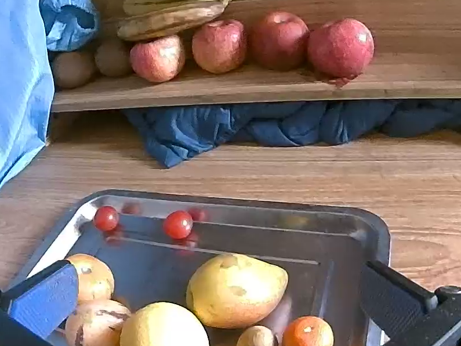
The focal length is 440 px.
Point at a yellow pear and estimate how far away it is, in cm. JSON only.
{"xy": [235, 289], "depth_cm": 26.7}
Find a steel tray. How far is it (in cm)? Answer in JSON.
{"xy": [378, 233], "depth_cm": 32.1}
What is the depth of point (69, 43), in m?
0.54
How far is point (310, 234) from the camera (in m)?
0.35
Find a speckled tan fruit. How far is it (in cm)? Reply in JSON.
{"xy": [95, 332], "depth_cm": 26.6}
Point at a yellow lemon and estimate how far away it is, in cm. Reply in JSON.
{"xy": [164, 342], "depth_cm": 24.1}
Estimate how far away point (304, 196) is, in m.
0.40
